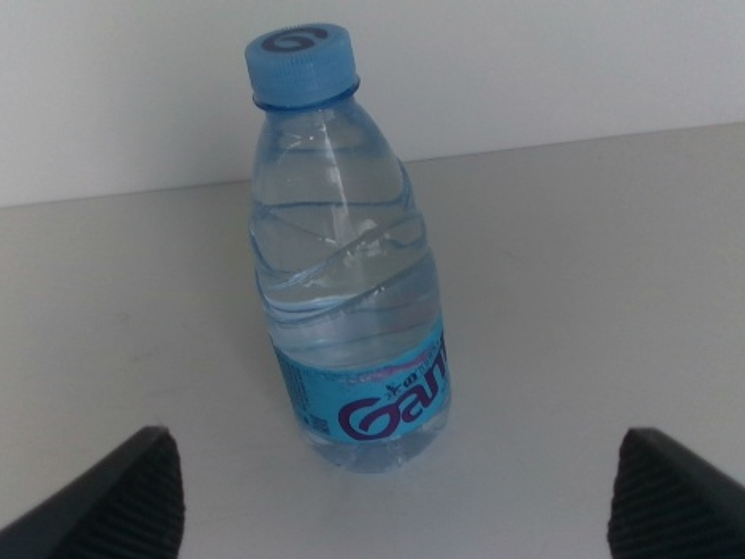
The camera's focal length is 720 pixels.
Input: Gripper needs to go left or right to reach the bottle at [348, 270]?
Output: left
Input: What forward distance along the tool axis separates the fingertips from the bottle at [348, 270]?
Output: around 5.0 inches
